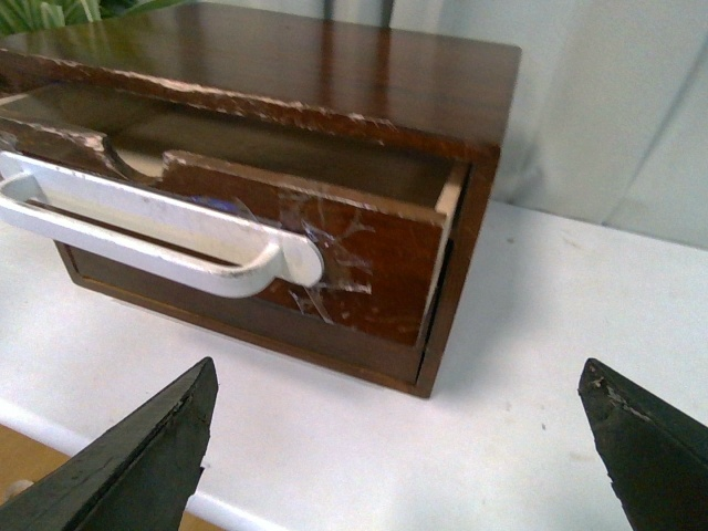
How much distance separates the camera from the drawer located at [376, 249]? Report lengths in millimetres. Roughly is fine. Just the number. 203
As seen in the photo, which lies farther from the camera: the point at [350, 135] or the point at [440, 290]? point at [440, 290]
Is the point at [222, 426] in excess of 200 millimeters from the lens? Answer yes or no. yes
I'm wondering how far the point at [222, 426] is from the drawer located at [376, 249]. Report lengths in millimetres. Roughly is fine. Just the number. 203
